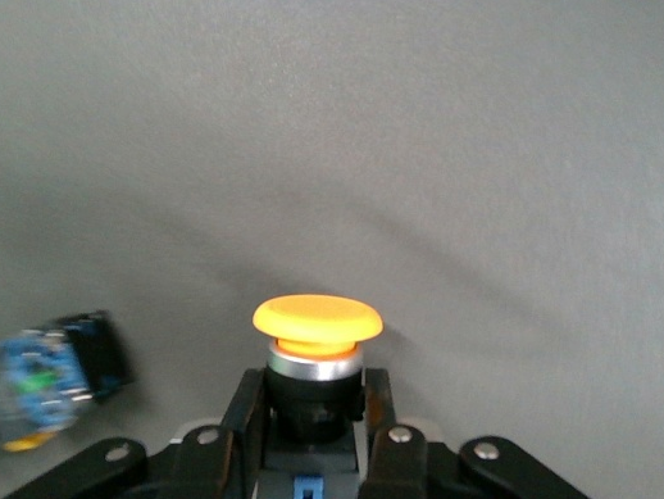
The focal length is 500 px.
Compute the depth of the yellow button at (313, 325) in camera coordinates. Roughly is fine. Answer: Depth: 14 centimeters.
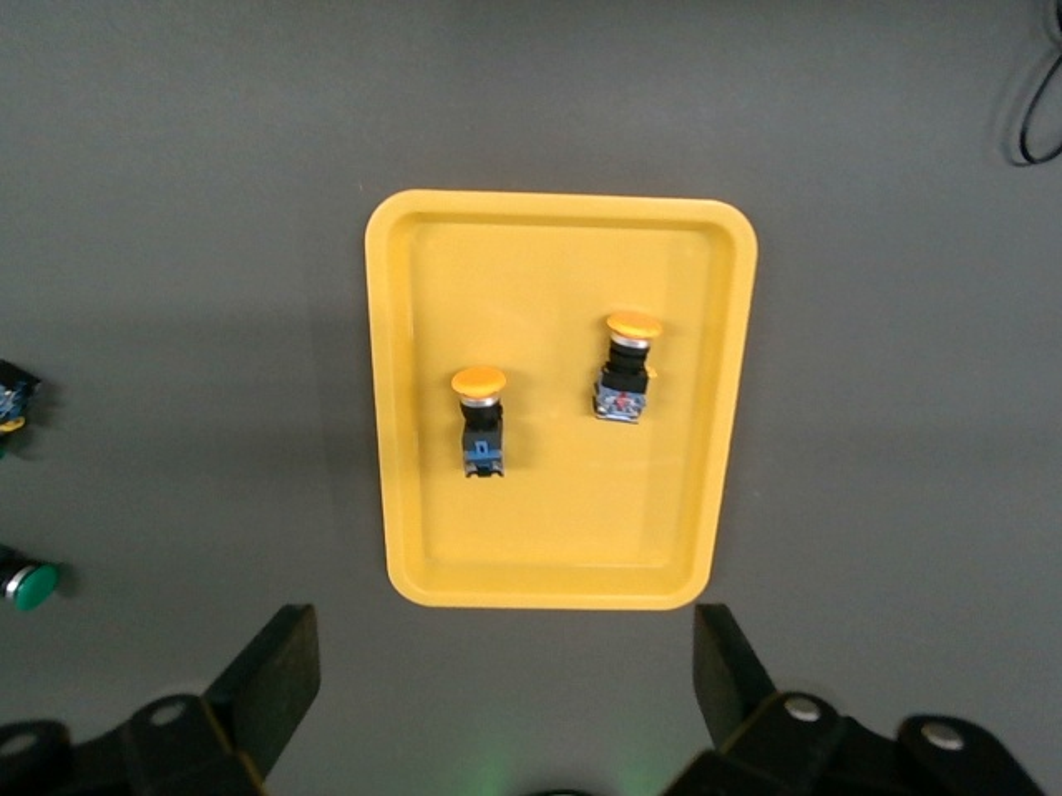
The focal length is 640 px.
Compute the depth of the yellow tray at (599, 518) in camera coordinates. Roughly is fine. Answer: Depth: 54 centimeters.
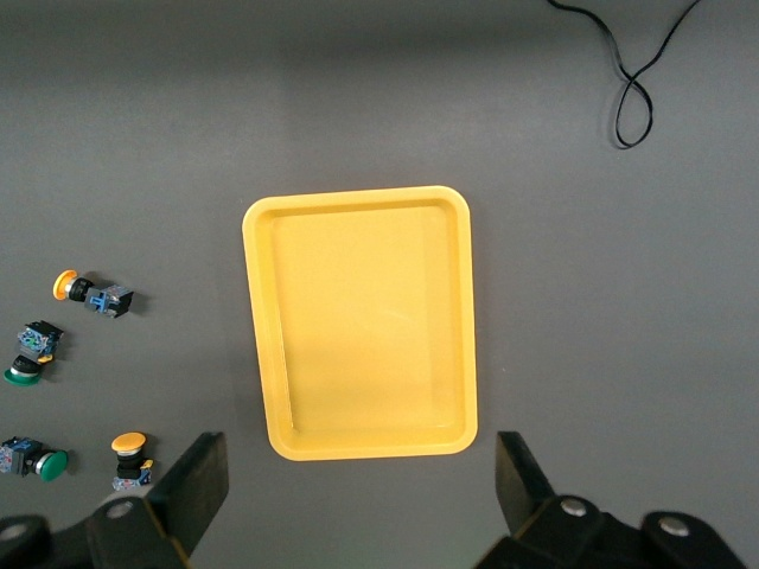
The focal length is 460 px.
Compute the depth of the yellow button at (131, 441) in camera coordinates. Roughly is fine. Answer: Depth: 60 centimeters.
